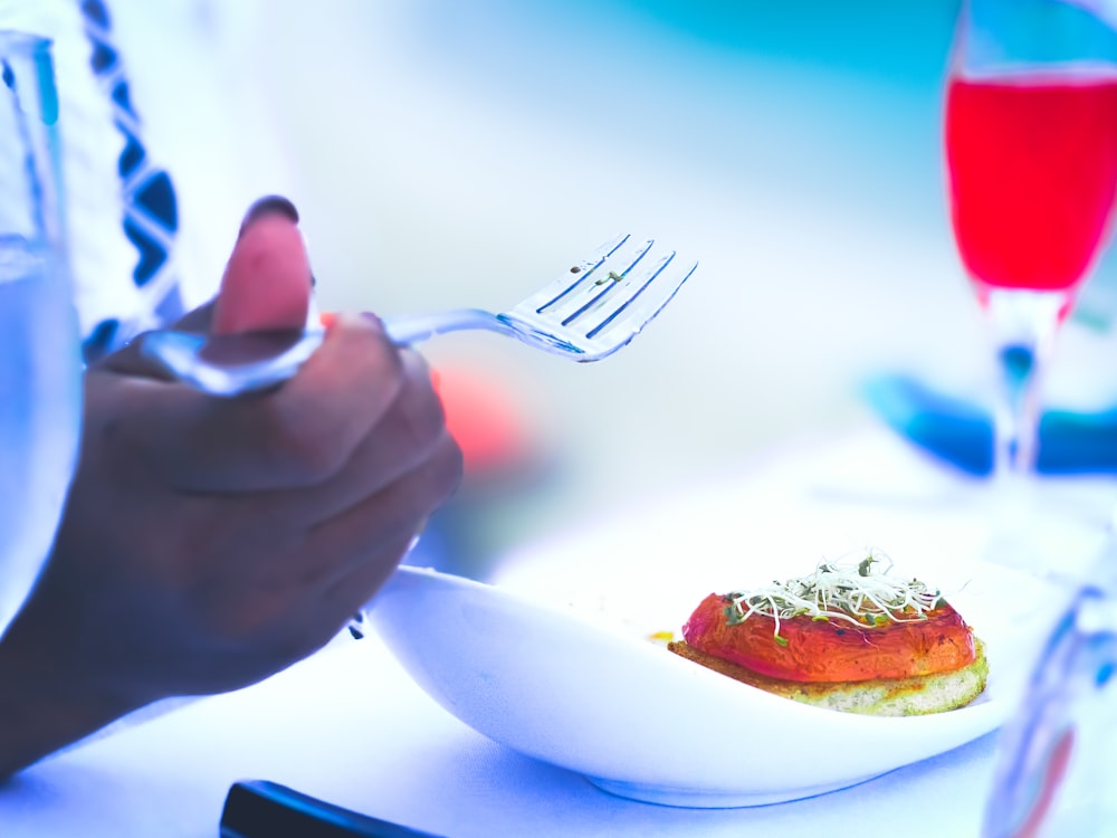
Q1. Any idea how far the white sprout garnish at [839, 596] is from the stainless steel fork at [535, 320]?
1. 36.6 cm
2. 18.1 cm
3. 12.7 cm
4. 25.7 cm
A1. 3

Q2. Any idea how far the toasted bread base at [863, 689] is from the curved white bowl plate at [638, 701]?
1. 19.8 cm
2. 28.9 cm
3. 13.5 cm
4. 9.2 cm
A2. 4

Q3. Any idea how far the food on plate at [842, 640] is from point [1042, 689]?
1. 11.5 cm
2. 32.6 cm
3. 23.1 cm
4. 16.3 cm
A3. 4

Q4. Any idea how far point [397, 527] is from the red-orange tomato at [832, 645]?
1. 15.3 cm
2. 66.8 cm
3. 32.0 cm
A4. 1

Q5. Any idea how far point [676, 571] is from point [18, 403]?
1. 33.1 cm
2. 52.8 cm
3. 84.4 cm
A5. 1

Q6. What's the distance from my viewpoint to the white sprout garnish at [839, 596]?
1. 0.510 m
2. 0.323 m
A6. 1

